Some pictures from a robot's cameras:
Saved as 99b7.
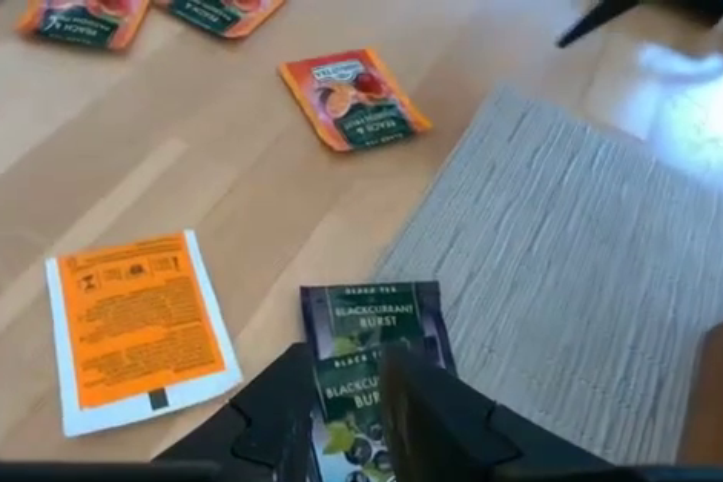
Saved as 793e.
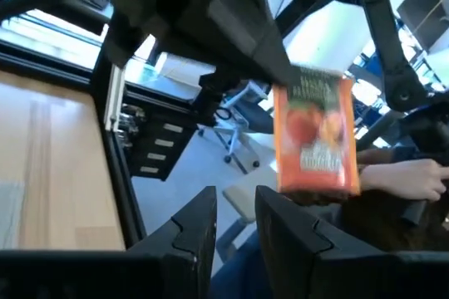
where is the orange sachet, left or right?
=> right
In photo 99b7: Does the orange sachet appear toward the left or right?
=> left
